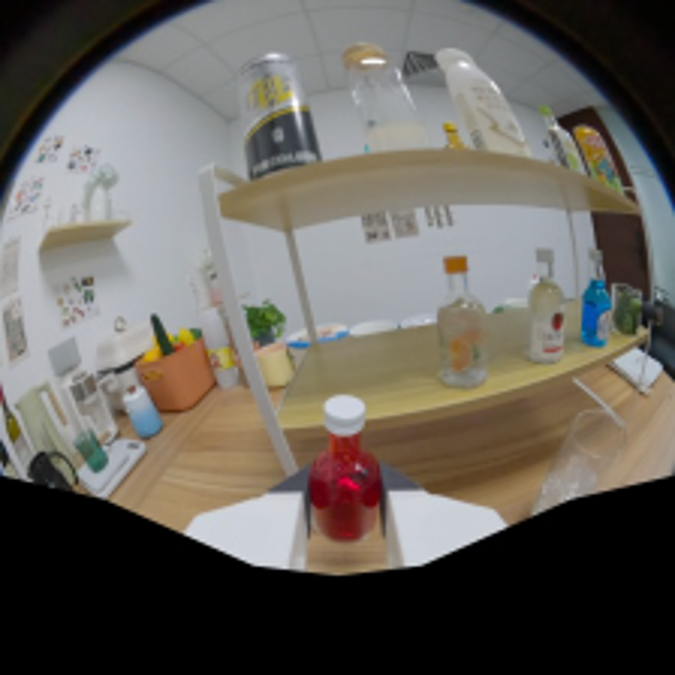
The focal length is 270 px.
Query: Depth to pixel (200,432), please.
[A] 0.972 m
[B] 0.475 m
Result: [B]
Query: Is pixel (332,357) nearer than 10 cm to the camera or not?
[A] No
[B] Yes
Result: [A]
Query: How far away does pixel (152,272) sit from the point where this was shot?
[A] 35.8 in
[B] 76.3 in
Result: [A]
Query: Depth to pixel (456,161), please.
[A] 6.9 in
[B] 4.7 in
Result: [B]
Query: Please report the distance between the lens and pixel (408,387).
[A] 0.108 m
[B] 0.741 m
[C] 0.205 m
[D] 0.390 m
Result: [C]
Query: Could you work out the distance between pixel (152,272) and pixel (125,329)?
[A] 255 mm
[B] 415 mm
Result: [B]
